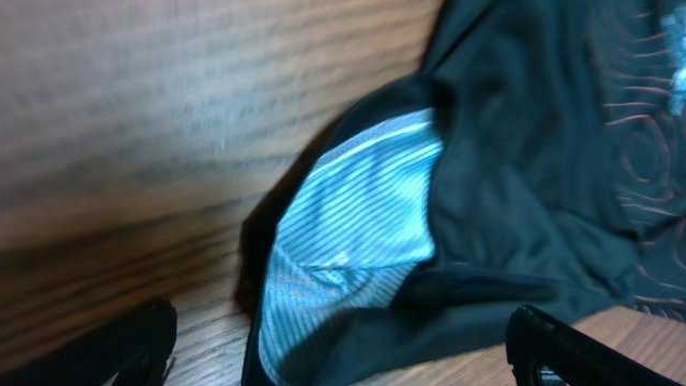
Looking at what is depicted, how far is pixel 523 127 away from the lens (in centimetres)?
16.7

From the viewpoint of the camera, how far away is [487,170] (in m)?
0.159

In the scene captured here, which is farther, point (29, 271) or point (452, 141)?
point (452, 141)

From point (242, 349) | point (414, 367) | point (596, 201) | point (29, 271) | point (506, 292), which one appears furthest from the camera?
point (596, 201)

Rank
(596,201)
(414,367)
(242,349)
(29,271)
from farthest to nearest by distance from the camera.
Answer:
1. (596,201)
2. (414,367)
3. (242,349)
4. (29,271)

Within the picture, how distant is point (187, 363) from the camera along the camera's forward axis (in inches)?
4.27

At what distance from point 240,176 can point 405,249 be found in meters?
0.070

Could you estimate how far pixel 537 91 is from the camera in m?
0.171

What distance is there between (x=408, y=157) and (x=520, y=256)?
81 mm

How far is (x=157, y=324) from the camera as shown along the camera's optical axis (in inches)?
3.41

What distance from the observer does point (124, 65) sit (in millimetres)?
99

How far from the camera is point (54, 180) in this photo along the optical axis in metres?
0.093

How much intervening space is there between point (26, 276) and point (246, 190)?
6.1 centimetres

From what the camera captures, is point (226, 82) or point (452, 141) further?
point (452, 141)

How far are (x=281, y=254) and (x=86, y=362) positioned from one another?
63 mm

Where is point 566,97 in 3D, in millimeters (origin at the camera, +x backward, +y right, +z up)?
(-180, 115, 49)

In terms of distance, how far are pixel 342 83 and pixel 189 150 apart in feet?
0.188

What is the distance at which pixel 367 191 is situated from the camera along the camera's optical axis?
132 mm

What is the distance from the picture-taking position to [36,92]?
3.59 inches

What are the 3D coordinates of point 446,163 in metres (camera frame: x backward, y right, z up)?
(-0.148, 0.044, 0.012)

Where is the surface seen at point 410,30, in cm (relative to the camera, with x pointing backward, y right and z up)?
(-13.9, 2.7, 6.5)

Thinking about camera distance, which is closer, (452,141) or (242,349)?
(242,349)

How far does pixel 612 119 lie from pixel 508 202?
0.095 m
